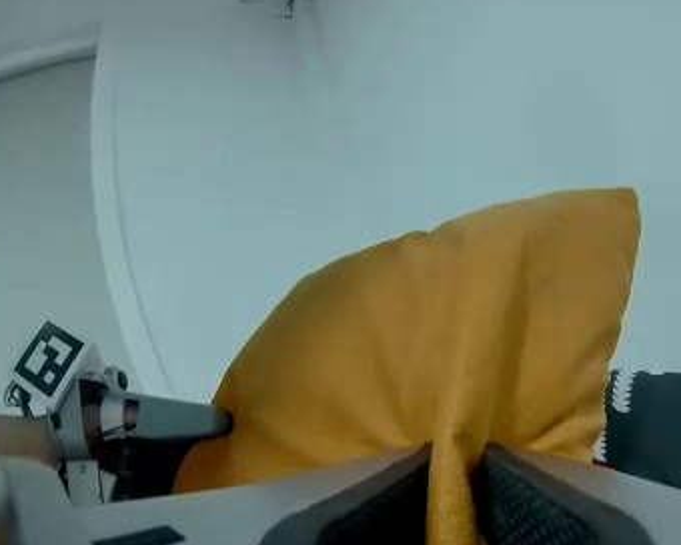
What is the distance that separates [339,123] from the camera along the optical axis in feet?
4.446

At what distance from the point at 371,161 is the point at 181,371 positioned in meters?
1.113

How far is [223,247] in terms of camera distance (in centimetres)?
134.3

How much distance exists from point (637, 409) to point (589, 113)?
692 mm

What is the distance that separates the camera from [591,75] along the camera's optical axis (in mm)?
460

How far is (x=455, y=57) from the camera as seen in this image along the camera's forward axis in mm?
791

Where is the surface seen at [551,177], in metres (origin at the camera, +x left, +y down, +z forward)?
(-0.500, -0.252, 0.606)

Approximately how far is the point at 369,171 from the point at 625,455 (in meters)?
1.247

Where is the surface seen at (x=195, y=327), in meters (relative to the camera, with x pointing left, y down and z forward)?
(0.591, 0.209, 1.255)

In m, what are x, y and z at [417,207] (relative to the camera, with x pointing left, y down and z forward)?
(-0.261, -0.234, 1.043)

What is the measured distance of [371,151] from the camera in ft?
3.947

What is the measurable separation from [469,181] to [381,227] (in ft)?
1.506

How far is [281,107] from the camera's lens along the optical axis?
1.519 metres

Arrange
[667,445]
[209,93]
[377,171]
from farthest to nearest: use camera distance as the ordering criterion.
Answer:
[209,93] → [377,171] → [667,445]

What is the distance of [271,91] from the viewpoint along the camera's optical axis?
4.951 feet

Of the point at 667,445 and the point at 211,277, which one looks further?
the point at 211,277

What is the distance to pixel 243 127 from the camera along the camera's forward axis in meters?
1.441

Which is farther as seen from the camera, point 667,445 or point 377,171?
point 377,171

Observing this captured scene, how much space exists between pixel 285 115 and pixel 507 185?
47.83 inches

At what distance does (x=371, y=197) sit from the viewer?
1.247 m

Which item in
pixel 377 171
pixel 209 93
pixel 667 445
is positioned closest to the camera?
pixel 667 445

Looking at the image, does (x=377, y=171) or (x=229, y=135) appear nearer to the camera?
(x=377, y=171)

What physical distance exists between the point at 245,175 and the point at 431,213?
0.882 m
